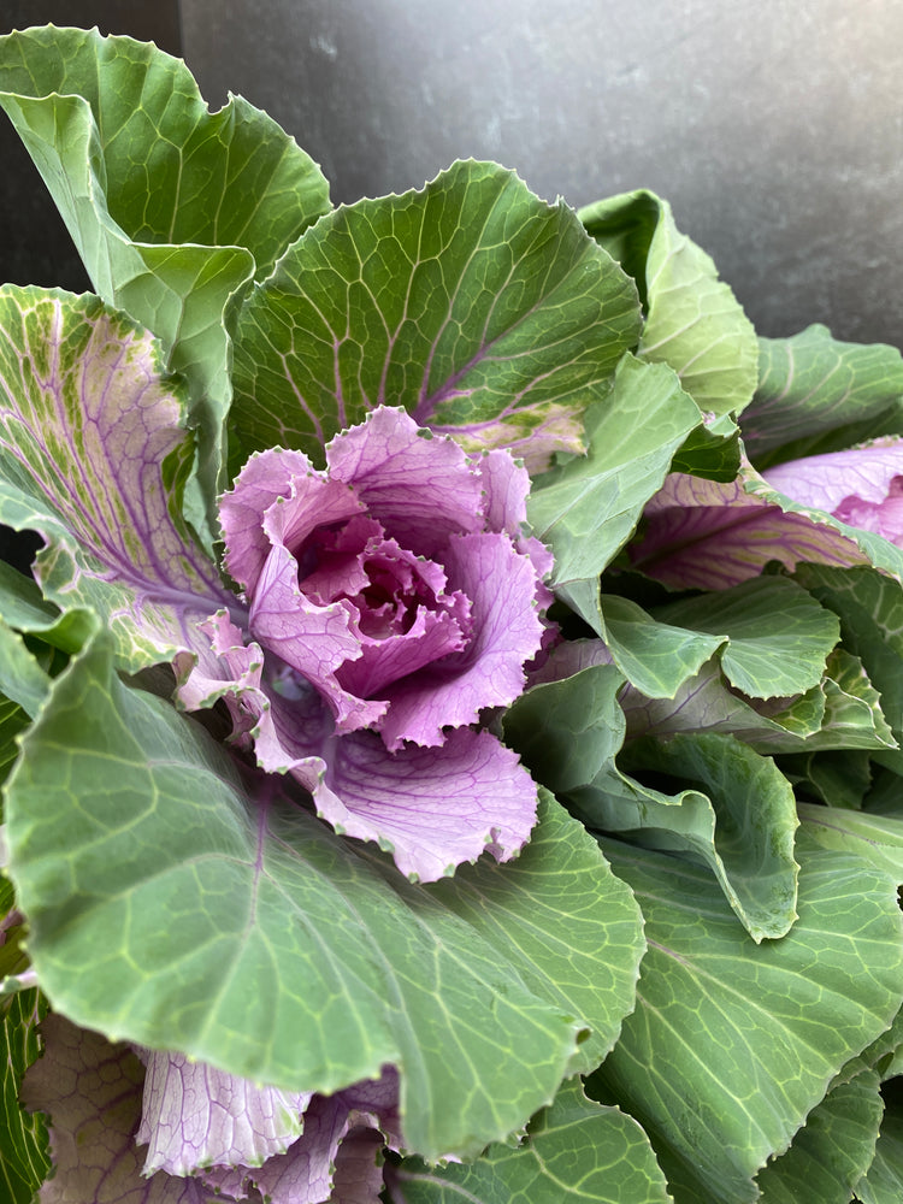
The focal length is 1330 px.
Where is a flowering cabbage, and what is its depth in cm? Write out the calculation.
Position in the image: (385, 635)
Opposite edges: (353, 429), (429, 877)
Apparent size = sqrt((429 - 353)^2 + (877 - 429)^2) = 454 px
True size ≈ 9.5 cm
Depth = focal length * true size / apparent size = 1330 * 9.5 / 454 = 27.8 cm
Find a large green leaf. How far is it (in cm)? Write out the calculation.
Position in the image: (436, 320)
Opposite edges: (237, 349), (635, 291)
Apparent size = sqrt((635 - 237)^2 + (349 - 291)^2) = 402 px
True size ≈ 9.0 cm
Depth = focal length * true size / apparent size = 1330 * 9.0 / 402 = 29.8 cm
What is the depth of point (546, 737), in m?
0.306
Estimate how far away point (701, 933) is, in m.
0.292
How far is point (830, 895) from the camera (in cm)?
29.1
